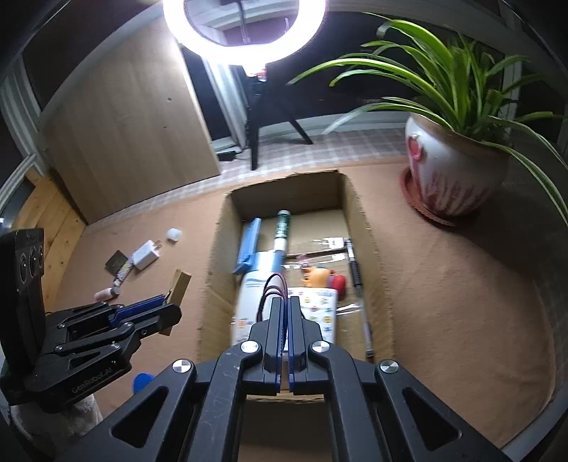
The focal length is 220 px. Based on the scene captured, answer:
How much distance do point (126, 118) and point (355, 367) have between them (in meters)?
0.574

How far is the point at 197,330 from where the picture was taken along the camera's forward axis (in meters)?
0.255

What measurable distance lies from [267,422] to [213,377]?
181 millimetres

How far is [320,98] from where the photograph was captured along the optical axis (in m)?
0.457

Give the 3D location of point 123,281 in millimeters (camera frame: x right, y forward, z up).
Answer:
(-314, 337, -68)

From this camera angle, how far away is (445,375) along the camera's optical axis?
0.519 ft

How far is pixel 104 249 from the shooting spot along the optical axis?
0.415 metres

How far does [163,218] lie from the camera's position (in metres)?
0.412

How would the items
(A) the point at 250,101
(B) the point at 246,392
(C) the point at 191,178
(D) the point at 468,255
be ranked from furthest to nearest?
(C) the point at 191,178 → (A) the point at 250,101 → (D) the point at 468,255 → (B) the point at 246,392

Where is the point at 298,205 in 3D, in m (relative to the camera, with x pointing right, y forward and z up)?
(0.019, 0.318, 0.060)

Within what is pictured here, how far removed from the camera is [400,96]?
42.3cm

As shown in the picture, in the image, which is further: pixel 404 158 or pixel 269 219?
pixel 404 158

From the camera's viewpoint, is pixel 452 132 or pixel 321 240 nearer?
pixel 452 132

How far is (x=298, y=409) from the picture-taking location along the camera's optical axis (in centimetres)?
18.0

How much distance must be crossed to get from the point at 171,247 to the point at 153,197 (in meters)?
0.229

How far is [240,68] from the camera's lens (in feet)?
1.204

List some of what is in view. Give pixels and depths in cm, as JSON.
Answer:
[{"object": "box", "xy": [214, 267], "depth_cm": 23.8}, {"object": "tripod", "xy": [254, 121], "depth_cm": 37.7}, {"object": "potted plant", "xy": [451, 174], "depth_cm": 18.7}, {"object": "clothespin", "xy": [179, 284], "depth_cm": 17.2}]

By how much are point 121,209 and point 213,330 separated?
541 millimetres
